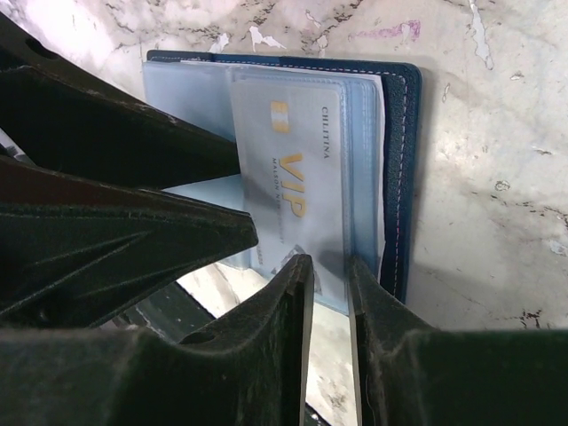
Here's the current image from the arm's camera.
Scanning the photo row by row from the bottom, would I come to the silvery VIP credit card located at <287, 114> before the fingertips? No.
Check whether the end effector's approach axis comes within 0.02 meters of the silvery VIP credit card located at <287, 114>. No.
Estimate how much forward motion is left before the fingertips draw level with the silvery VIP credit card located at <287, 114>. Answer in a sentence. Moving straight along its axis, the tool tip reaches the level of the silvery VIP credit card located at <287, 114> after 0.038 meters.
